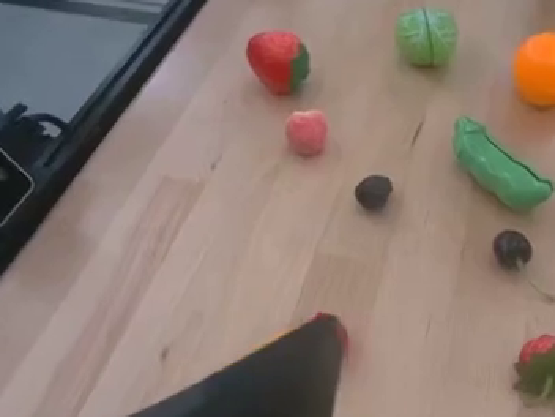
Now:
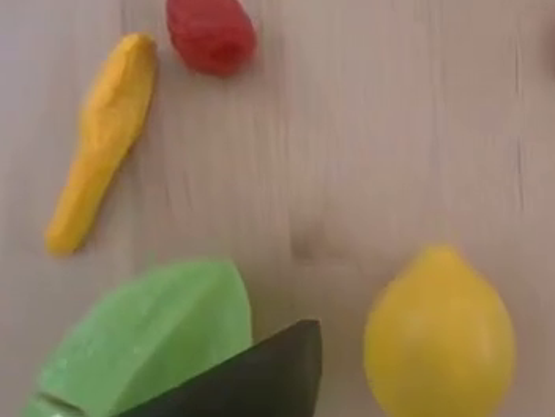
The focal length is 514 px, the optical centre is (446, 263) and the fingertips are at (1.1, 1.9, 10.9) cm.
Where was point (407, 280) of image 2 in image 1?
out of view
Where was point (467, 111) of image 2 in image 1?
[454, 402]
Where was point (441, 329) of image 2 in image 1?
out of view
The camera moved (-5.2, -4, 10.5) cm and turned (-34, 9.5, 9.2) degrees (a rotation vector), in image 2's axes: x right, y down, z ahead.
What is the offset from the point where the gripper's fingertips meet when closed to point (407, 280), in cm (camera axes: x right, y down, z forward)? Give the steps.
In image 1: out of view, so can't triangulate
Depth ≈ 14.3 cm
Right of the camera = (x - centre x) × depth / focal length = (407 - 446) × 14.3 / 514 = -1.1 cm
Down from the camera = (y - centre y) × depth / focal length = (280 - 263) × 14.3 / 514 = 0.5 cm
From the fingertips = (right, down, depth) - fingertips = (-1.1, 0.5, 14.3) - (1.1, 1.9, 10.9) = (-2.2, -1.4, 3.4) cm
Would closing now pinch that exact spot? no
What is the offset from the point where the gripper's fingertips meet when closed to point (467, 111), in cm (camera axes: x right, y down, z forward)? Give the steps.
In image 1: (454, 402)
Lens distortion: small
Without the rotation = (454, 402) rotated by (34, -9.5, -9.2) degrees = (362, 92)
Parallax in x = 362 - 467 = -105 px
Pixels from centre = 362 - 446 = -84 px
Depth = (focal length × move right - pixels from centre × move ahead) / parallax = (514 × (-5.2) - (-84) × 10.5) / (-105) = (-2672.8 - (-882)) / (-105) = -1790.8 / (-105) = 17.1 cm
Right of the camera = (x - centre x) × depth / focal length = (467 - 446) × 17.1 / 514 = 0.7 cm
Down from the camera = (y - centre y) × depth / focal length = (111 - 263) × 17.1 / 514 = -5.1 cm
From the fingertips = (right, down, depth) - fingertips = (0.7, -5.1, 17.1) - (1.1, 1.9, 10.9) = (-0.4, -7.0, 6.2) cm
Would closing now pinch that exact spot? no
